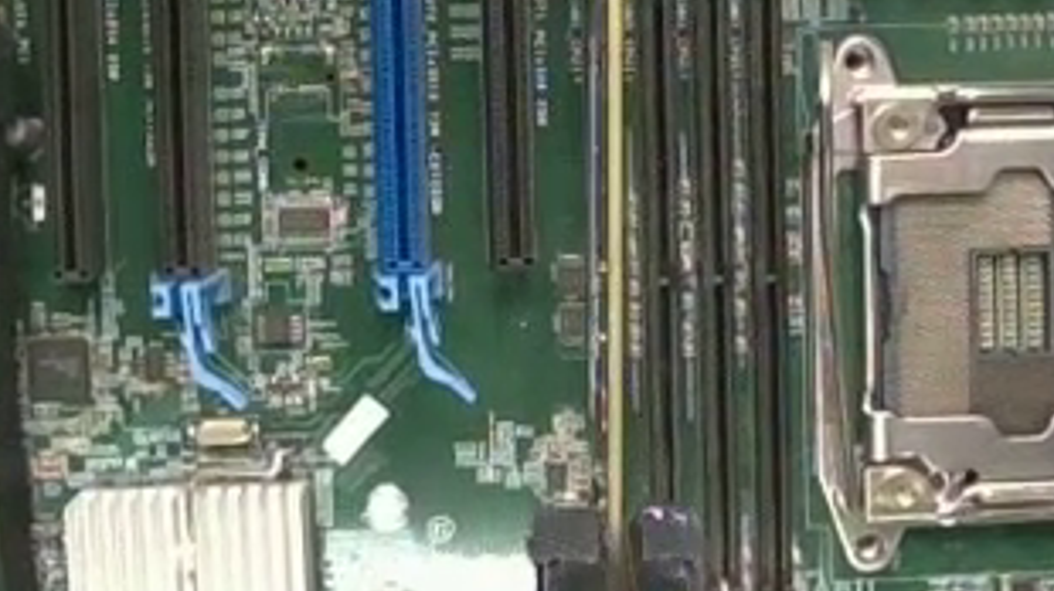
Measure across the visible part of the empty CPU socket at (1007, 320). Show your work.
Actual span ≈ 8.5 cm
Endpoints: (999, 88), (1015, 526)
Apparent span = √((1015 - 999)² + (526 - 88)²) = 438 px
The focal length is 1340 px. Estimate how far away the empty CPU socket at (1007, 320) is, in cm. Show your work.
Distance = focal length × actual span / apparent span = 1340 × 8.5 / 438 = 26.0 cm
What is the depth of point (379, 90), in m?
0.253
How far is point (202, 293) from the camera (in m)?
0.246
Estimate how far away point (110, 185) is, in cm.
25.8
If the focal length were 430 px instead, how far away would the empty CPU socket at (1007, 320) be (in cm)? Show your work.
Distance = focal length × actual span / apparent span = 430 × 8.5 / 438 = 8.3 cm
